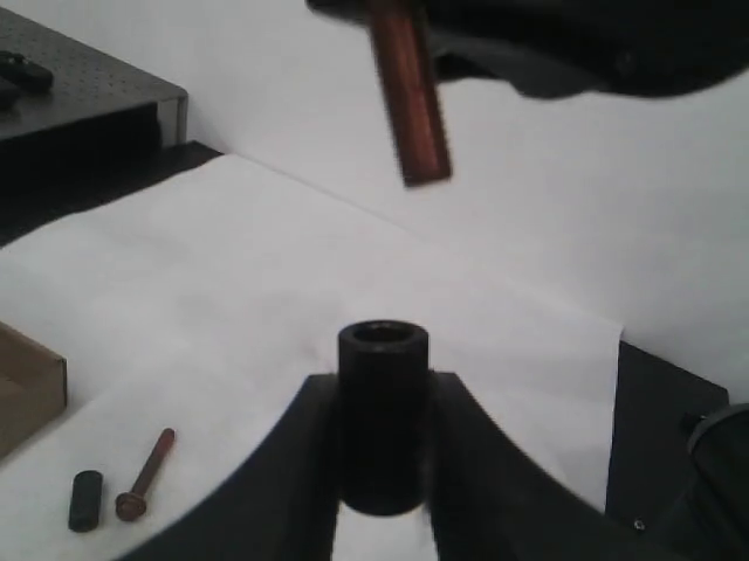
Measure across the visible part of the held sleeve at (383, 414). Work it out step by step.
True size ≈ 3.6 cm
Edge pixels: (383, 320), (383, 516)
Apparent size = 516 - 320 = 196 px
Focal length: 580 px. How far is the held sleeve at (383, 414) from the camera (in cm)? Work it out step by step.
Depth = focal length · true size / apparent size = 580 · 3.6 / 196 = 10.7 cm
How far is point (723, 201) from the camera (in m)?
0.585
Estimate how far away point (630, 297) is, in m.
0.670
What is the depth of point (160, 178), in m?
0.715
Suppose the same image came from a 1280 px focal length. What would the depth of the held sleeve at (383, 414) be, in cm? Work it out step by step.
Depth = focal length · true size / apparent size = 1280 · 3.6 / 196 = 23.5 cm
